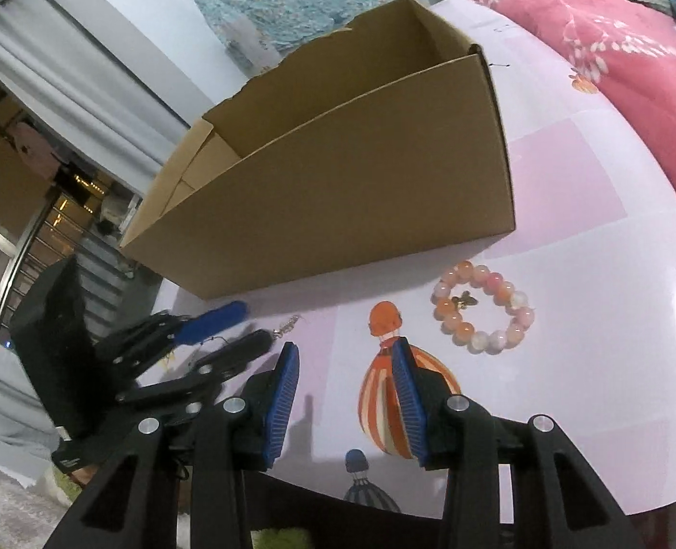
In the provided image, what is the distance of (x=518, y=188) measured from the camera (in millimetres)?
159

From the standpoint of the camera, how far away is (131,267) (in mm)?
1995

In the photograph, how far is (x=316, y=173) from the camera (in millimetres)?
130

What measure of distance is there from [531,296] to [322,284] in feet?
0.469

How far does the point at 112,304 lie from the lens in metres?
1.962

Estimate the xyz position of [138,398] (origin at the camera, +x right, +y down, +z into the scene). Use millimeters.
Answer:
(-111, 68, 126)

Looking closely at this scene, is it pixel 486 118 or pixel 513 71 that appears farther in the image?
pixel 513 71

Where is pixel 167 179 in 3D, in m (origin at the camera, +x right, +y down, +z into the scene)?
(-0.188, -0.105, 0.276)

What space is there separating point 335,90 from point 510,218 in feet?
0.802

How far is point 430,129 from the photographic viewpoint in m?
0.103

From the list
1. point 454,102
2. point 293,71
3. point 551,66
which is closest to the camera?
point 454,102

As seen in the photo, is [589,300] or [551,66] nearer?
[589,300]

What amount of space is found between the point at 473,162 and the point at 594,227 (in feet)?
0.269

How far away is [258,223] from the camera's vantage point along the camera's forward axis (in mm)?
167

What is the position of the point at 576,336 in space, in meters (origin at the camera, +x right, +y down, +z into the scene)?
(0.113, 0.029, 0.104)

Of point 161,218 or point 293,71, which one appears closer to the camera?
point 161,218

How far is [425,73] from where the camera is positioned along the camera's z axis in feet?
0.269

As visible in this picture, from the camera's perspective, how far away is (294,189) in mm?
140

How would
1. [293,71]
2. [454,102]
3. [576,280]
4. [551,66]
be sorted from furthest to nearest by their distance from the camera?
[293,71], [551,66], [576,280], [454,102]

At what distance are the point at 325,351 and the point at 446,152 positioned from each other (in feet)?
0.457

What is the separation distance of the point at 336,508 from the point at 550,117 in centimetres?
30.3

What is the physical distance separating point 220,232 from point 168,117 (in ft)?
6.108

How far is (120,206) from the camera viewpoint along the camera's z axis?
141.3 cm
